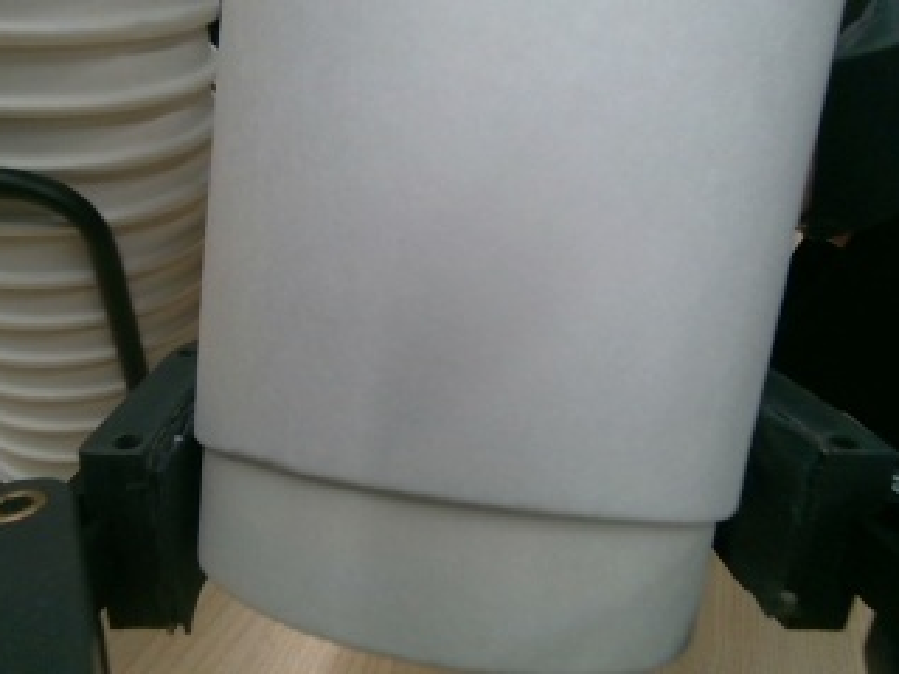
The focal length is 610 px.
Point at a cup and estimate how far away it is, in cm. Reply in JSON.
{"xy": [493, 282], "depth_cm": 5.4}
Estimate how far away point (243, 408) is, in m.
0.06
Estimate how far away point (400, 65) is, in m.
0.05
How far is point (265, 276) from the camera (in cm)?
6.1
